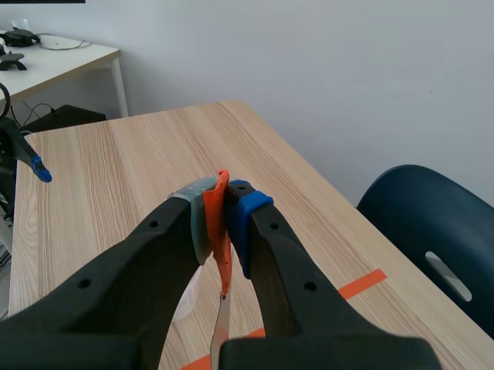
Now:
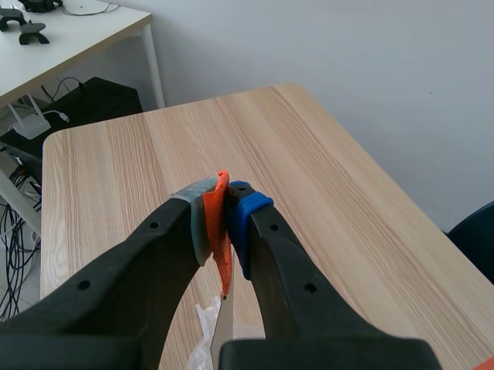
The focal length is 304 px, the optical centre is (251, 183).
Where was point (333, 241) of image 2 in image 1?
hidden
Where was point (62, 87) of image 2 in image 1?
[33, 115]
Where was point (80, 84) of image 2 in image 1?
[52, 110]
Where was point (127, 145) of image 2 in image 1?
[93, 144]
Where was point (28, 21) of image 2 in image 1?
[8, 52]
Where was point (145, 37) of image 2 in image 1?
[114, 69]
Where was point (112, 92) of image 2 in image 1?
[82, 117]
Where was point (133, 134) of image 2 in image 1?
[98, 136]
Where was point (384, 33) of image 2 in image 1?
[309, 62]
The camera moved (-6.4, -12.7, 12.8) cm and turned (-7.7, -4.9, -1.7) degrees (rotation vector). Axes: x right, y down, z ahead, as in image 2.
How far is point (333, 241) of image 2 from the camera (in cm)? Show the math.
Same point in image 1: hidden, so can't triangulate
Depth ≈ 47.7 cm
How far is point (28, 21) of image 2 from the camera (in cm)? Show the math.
Same point in image 1: (8, 52)
Lens distortion: too large to triangulate
Depth ≈ 95.2 cm
